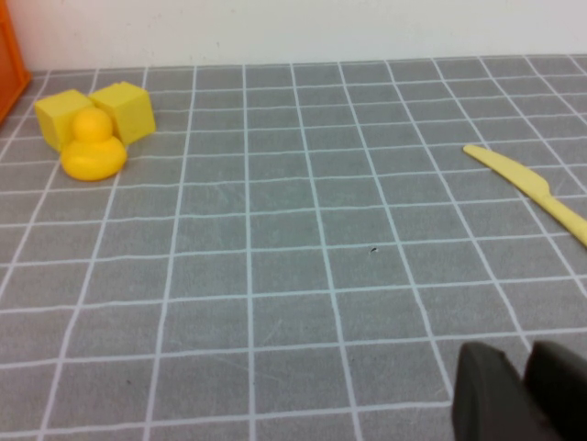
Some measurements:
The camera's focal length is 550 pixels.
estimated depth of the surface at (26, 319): 32.4 centimetres.
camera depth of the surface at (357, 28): 59.2 centimetres.
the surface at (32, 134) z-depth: 48.4 centimetres.
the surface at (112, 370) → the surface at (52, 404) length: 3.2 centimetres.
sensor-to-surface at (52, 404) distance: 28.1 centimetres.
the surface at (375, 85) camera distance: 57.1 centimetres.
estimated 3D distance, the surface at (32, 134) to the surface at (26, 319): 22.1 centimetres.
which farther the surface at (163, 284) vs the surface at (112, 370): The surface at (163, 284).
